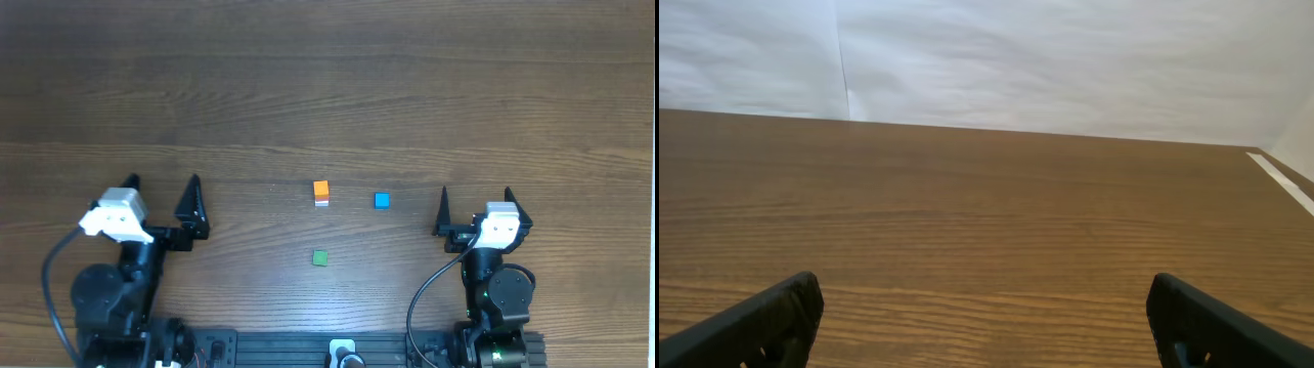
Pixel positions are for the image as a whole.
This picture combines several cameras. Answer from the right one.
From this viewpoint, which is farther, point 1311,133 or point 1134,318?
point 1311,133

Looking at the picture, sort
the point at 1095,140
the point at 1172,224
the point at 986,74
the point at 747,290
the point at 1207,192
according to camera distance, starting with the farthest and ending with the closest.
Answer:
the point at 1095,140 → the point at 986,74 → the point at 1207,192 → the point at 1172,224 → the point at 747,290

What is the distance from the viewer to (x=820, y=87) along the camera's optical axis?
0.591 metres

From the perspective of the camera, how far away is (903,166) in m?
0.503

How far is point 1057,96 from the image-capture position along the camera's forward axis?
60.5cm

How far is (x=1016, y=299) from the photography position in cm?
31.4

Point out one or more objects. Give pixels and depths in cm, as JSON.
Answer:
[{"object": "pale strip", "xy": [1283, 180], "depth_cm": 56.9}, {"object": "wall", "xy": [1069, 61], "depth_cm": 57.0}]

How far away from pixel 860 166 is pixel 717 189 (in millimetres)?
173

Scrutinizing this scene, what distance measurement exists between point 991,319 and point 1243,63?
61.9 centimetres

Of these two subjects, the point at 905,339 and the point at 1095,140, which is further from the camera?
the point at 1095,140

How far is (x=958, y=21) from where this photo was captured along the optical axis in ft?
1.752

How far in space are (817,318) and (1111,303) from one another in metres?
0.288

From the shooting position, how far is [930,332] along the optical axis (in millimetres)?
278

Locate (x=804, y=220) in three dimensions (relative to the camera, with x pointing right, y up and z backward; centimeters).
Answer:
(-20.8, -3.8, -38.4)

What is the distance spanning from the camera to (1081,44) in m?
0.556

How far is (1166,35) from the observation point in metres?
0.547

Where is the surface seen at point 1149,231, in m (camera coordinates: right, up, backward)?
(0.206, -0.055, -0.417)

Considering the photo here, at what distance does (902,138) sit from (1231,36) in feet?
1.892
